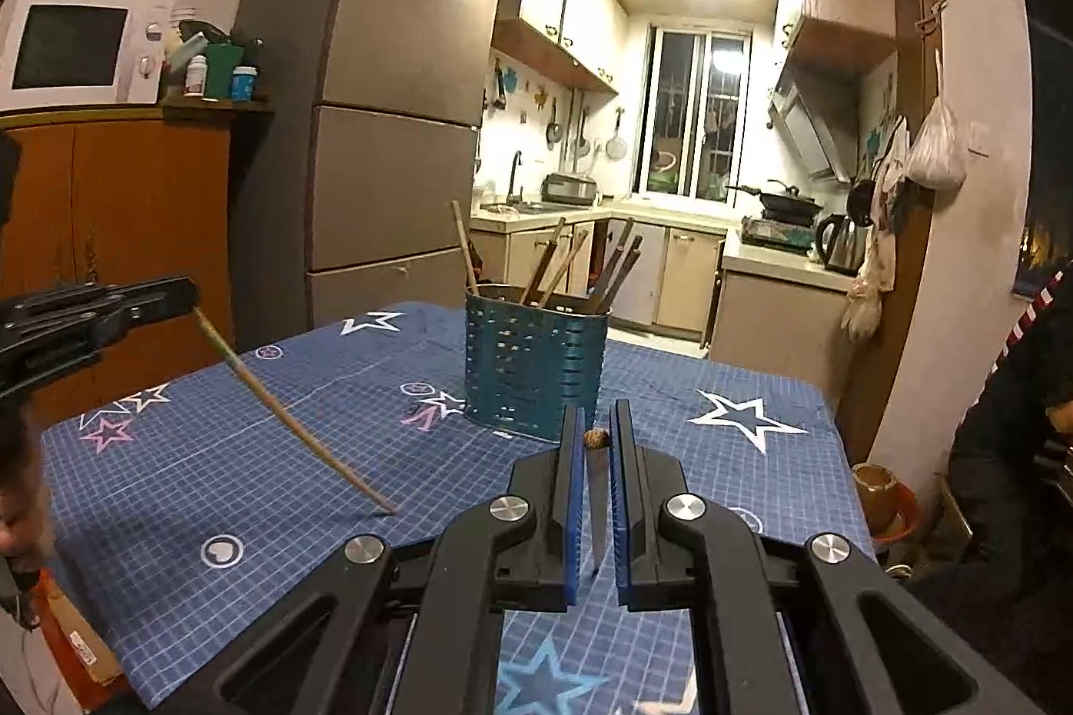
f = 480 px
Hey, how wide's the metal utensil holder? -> 14.0 cm.
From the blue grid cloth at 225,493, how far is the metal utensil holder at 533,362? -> 32.1 cm.
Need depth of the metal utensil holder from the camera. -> 45.6 cm.
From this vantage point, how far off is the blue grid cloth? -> 28.0 cm.
